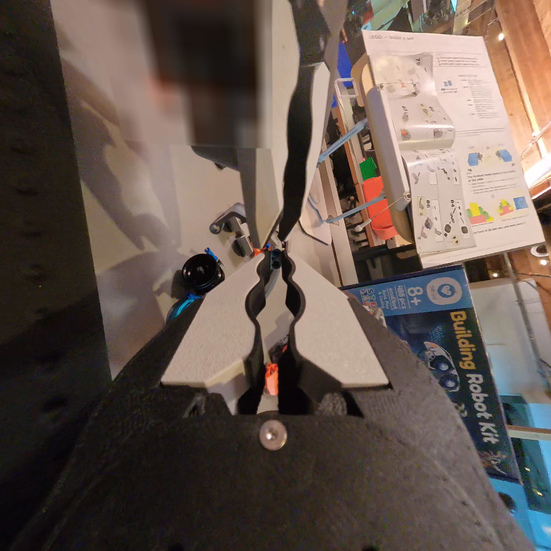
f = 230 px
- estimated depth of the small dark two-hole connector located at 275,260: 0.14 metres.
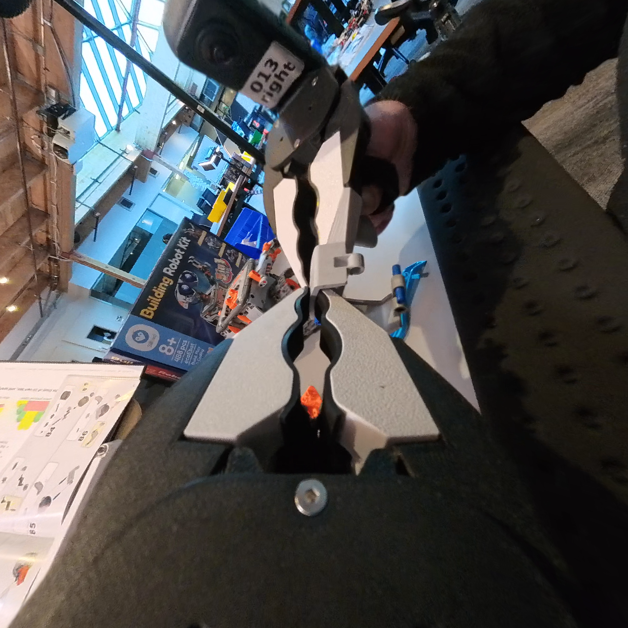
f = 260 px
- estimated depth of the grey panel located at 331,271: 0.12 metres.
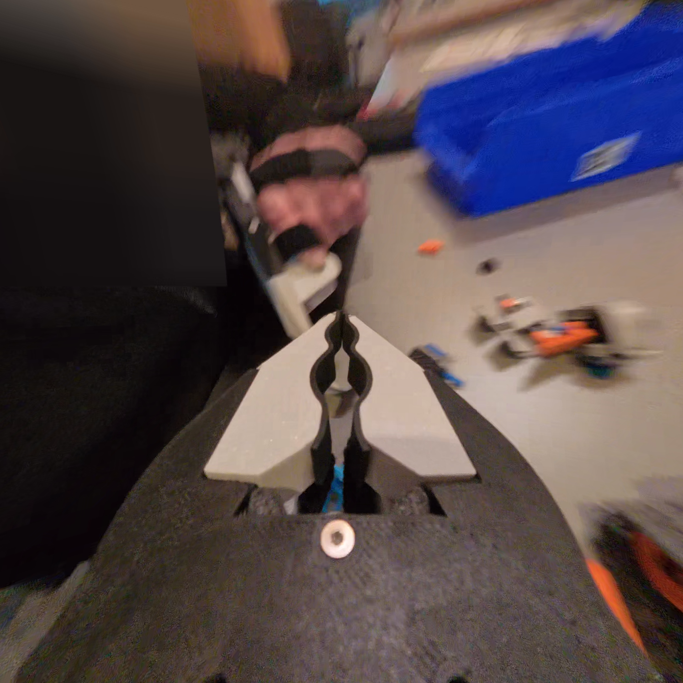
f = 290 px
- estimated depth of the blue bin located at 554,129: 0.28 metres.
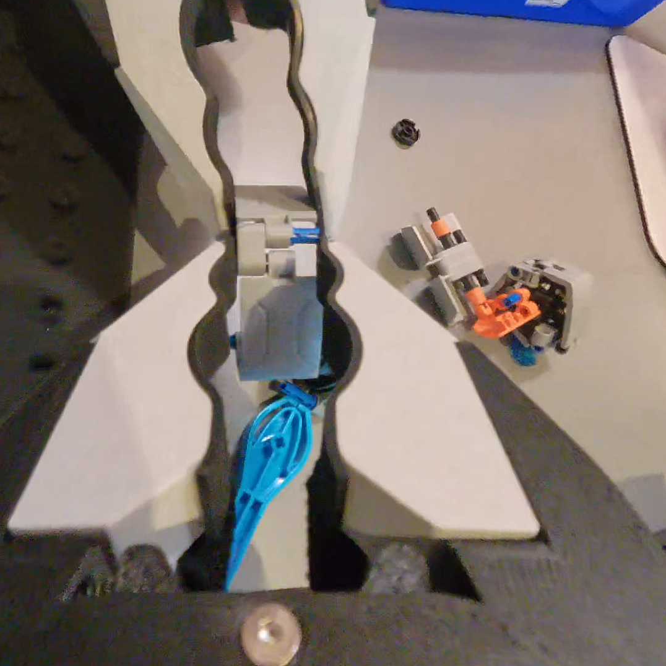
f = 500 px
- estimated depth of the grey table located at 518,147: 0.33 metres.
